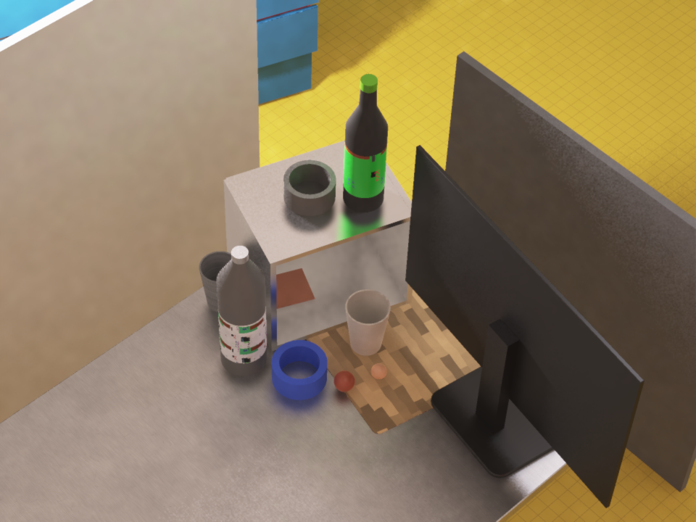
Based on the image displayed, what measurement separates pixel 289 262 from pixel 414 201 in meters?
0.414

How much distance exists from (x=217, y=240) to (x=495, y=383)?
1.106 metres

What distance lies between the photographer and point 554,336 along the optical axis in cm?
275.5

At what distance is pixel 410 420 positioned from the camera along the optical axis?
10.153 feet

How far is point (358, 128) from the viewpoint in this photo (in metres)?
2.918

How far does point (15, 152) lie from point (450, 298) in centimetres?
87.7

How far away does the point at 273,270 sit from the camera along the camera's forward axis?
3002mm

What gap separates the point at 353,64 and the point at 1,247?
4.997 feet

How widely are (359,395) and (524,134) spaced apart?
69.5cm

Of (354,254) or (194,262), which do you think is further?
(194,262)

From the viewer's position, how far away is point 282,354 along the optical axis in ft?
10.266

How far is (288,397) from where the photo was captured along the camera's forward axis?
3.119 m

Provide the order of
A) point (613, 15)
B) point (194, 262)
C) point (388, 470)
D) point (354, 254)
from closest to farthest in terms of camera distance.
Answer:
point (388, 470), point (354, 254), point (194, 262), point (613, 15)

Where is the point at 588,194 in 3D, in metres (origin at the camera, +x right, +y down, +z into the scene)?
(0.488, -0.135, 3.388)

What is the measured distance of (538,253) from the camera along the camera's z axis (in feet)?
11.945

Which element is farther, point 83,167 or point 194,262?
point 194,262

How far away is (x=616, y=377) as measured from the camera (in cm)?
263.6

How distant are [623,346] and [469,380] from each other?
572mm

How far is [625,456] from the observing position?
3.777 metres

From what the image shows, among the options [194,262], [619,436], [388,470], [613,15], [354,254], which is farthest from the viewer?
[613,15]

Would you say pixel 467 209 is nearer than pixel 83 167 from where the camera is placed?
Yes

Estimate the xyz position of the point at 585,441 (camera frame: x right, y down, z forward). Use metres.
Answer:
(0.402, 0.306, 2.822)

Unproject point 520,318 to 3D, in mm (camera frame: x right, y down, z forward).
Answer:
(293, 98, 2831)
